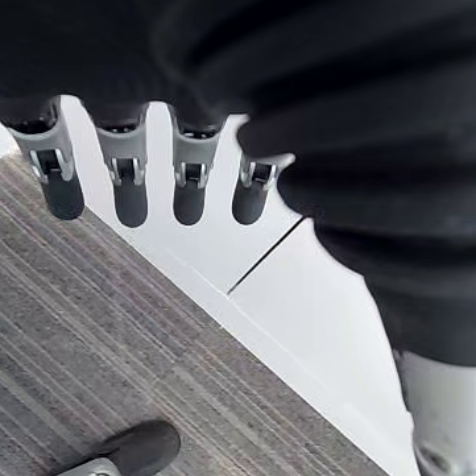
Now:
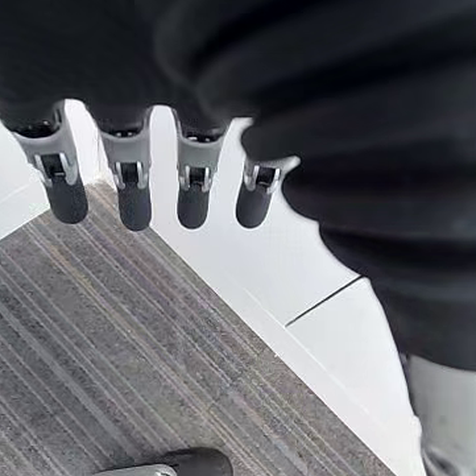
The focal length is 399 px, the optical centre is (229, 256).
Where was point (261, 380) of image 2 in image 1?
[207, 353]
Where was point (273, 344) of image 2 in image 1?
[217, 315]
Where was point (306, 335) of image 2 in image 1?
[248, 301]
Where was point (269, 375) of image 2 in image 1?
[215, 347]
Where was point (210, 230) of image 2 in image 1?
hidden
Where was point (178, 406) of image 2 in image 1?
[120, 388]
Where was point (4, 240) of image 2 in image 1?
out of view
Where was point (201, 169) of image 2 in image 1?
on the gripper
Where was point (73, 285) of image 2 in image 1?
out of view
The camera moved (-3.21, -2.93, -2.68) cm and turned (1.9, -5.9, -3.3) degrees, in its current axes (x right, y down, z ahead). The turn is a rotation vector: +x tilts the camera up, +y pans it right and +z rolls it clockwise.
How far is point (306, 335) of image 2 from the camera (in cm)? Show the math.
Same point in image 1: (248, 301)
Lens distortion: small
Corrected for the turn = (248, 301) rotated by (-1.9, 5.9, 3.3) degrees = (287, 317)
Parallax in x = 287 − 306 = -19 px
Pixels from centre = 287 − 229 = 58 px
Depth = (focal length × move right − pixels from centre × move ahead) / parallax = (399 × (-3.21) − 58 × (-2.68)) / (-19) = (-1280.79 − (-155.44)) / (-19) = -1125.35 / (-19) = 59.2 cm
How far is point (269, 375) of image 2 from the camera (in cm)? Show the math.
Same point in image 1: (215, 347)
Lens distortion: small
Corrected for the turn = (215, 347) rotated by (-1.9, 5.9, 3.3) degrees = (251, 361)
Parallax in x = 251 − 269 = -18 px
Pixels from centre = 251 − 229 = 22 px
Depth = (focal length × move right − pixels from centre × move ahead) / parallax = (399 × (-3.21) − 22 × (-2.68)) / (-18) = (-1280.79 − (-58.96)) / (-18) = -1221.83 / (-18) = 67.9 cm
